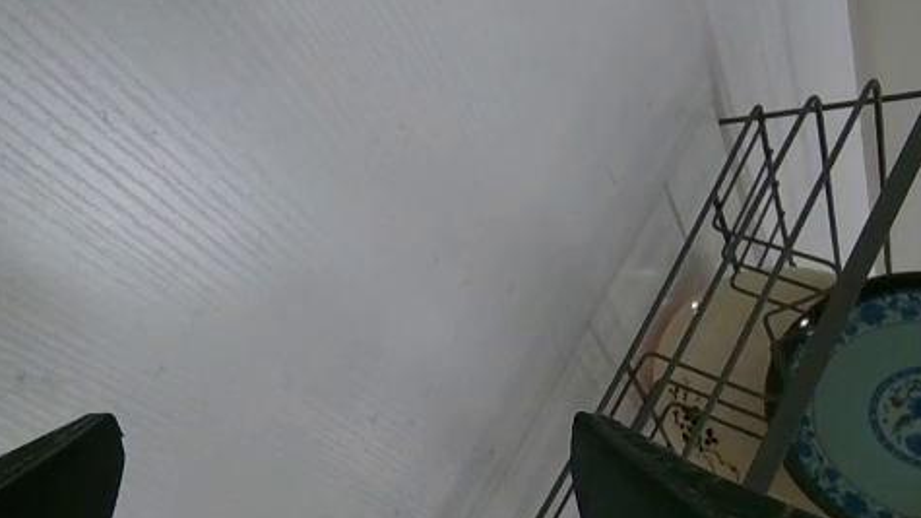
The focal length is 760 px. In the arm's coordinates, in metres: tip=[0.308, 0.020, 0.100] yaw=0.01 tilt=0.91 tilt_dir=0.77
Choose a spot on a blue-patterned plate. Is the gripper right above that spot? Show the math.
Blue-patterned plate: pixel (900, 388)
Spot straight below the gripper: (130, 332)
Error right in the image: about 0.340 m
Error up in the image: about -0.076 m
Image right, in the arm's axes = (cos(yaw), sin(yaw)) = (cos(0.01), sin(0.01)) = (1.000, 0.010)
Image up, in the arm's axes = (-sin(yaw), cos(yaw)) = (-0.010, 1.000)
Move = error right * image right + error up * image up = 0.340 * (1.000, 0.010) + (-0.076) * (-0.010, 1.000) = (0.341, -0.073) m
New position = tip + move = (0.308, 0.020) + (0.341, -0.073) = (0.649, -0.053) m
Length of the move = sqrt(0.341^2 + (-0.073)^2) = 0.349 m
Lined up (within 0.02 m)? 0.349 >= 0.02, so no
